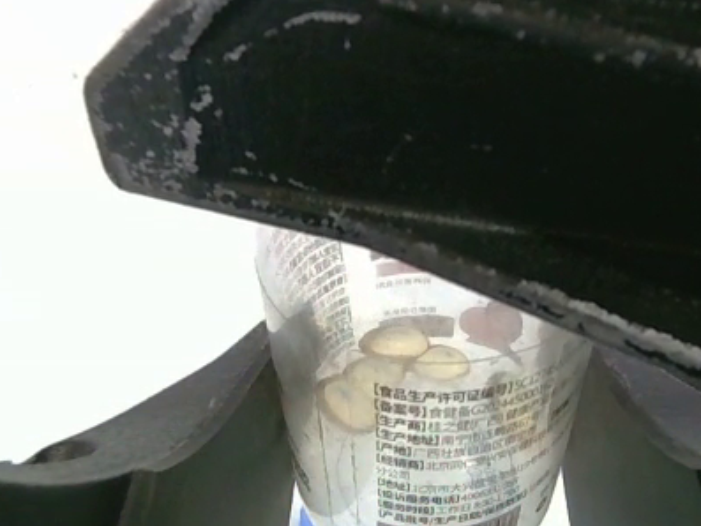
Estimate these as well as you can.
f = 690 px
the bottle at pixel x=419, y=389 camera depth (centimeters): 10
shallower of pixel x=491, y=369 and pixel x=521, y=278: pixel x=521, y=278
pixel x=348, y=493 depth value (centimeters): 11
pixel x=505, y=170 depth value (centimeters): 6
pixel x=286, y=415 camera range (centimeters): 12
